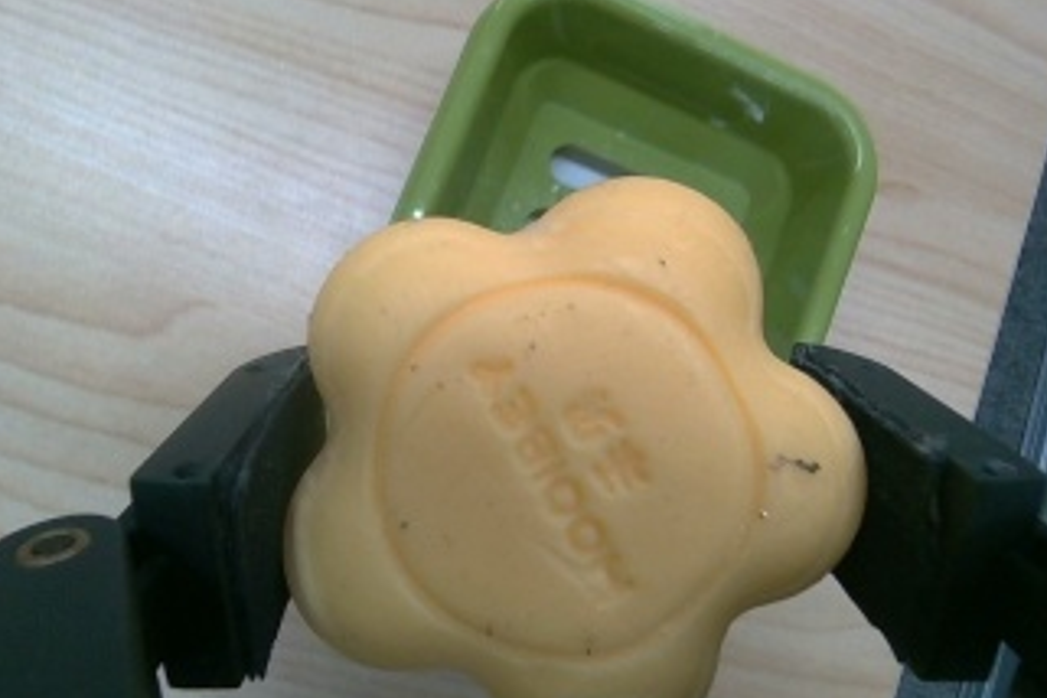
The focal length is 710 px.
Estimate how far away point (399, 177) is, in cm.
17.3
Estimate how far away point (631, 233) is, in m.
0.07
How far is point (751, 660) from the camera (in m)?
0.18
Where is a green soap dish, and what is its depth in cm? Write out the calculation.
Location: (605, 89)
Endpoints: (452, 83), (860, 229)
Span in the image = √((860 − 452)² + (229 − 83)²) = 433 px
Actual span ≈ 9.4 cm
Depth = focal length × actual span / span in the image = 710 × 9.4 / 433 = 15.4 cm
